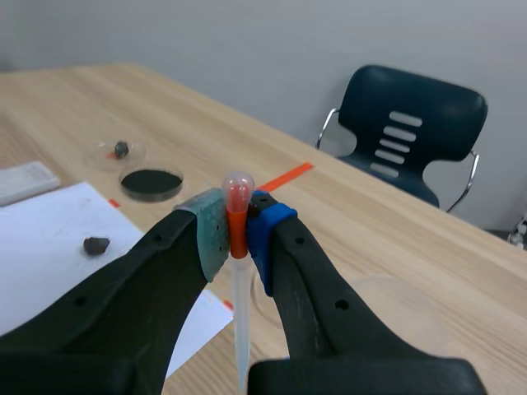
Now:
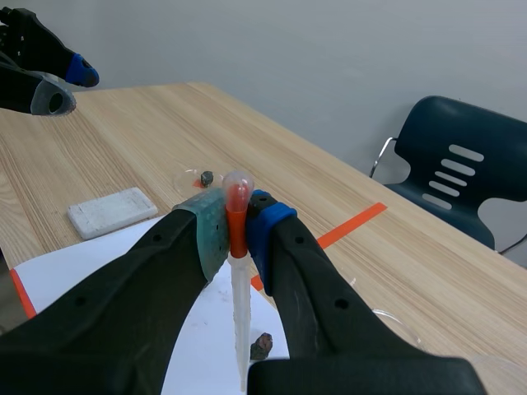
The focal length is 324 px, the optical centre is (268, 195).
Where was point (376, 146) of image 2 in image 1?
[319, 118]
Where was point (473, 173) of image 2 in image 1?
[414, 138]
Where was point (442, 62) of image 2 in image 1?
[375, 30]
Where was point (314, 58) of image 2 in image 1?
[251, 34]
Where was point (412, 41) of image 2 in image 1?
[344, 11]
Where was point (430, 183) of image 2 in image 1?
[376, 152]
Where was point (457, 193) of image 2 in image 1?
[402, 160]
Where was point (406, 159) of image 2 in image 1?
[351, 130]
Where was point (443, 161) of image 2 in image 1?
[385, 129]
